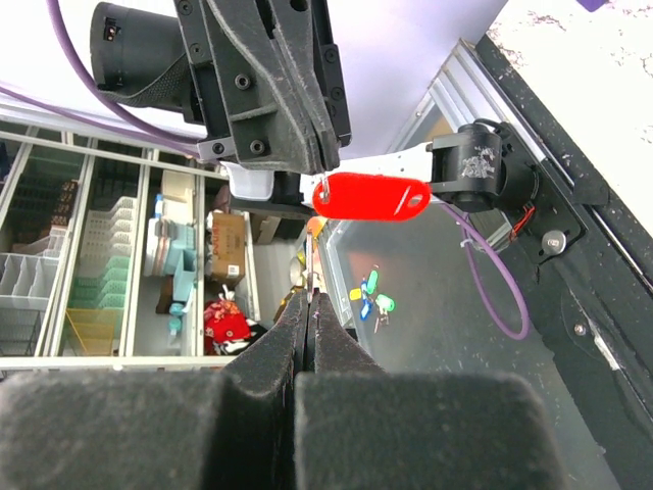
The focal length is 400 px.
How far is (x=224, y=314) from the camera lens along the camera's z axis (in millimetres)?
2034

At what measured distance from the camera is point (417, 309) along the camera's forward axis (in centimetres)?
67.9

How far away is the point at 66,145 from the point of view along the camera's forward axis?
2197 millimetres

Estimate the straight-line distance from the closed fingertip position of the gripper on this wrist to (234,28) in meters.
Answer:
0.110

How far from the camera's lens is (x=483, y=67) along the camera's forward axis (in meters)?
0.611

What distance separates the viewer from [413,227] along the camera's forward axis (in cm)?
71.3

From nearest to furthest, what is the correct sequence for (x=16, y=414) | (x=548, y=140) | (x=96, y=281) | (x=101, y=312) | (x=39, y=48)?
(x=16, y=414), (x=548, y=140), (x=39, y=48), (x=101, y=312), (x=96, y=281)

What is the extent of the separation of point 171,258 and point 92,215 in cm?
57.4

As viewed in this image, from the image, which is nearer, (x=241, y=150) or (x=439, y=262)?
(x=241, y=150)

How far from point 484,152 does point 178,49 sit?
31.6cm

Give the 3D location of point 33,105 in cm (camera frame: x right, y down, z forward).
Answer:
(-43.2, -20.6, 57.8)

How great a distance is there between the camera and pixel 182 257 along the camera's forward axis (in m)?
2.199

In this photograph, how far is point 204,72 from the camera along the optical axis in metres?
0.193

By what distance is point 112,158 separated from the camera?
98.82 inches

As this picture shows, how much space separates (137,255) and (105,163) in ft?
2.537

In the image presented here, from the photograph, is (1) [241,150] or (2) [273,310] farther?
(2) [273,310]

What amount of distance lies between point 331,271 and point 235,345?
118.9 cm

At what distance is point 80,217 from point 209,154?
232.5cm

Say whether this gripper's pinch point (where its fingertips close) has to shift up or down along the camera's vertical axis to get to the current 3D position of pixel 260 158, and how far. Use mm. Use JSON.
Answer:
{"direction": "up", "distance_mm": 62}

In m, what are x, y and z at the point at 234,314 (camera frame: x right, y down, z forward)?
(-0.483, 0.343, 2.032)

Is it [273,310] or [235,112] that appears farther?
[273,310]

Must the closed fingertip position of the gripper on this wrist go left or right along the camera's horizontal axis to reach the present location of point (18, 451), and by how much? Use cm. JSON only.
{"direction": "left", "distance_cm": 1.7}

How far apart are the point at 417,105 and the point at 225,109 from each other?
24.61 inches

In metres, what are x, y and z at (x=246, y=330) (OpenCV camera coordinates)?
(-0.418, 0.418, 2.017)

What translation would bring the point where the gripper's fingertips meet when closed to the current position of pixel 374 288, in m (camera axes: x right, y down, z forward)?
(0.097, 0.062, 0.651)

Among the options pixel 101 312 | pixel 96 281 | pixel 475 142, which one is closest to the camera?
pixel 475 142

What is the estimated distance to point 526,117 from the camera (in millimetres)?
531
